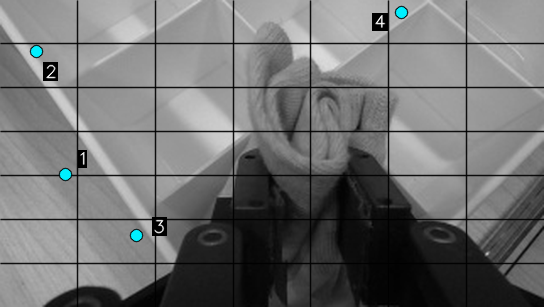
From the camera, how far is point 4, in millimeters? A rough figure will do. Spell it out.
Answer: one hundred fifty-nine millimetres
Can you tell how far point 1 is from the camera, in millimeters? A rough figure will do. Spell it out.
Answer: one hundred seventy millimetres
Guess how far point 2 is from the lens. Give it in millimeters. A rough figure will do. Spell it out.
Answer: one hundred eight millimetres
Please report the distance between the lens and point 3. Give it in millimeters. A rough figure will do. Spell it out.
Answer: one hundred sixty-one millimetres
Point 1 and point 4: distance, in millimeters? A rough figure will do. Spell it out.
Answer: one hundred sixty-nine millimetres
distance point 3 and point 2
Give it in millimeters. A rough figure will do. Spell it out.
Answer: eighty-six millimetres
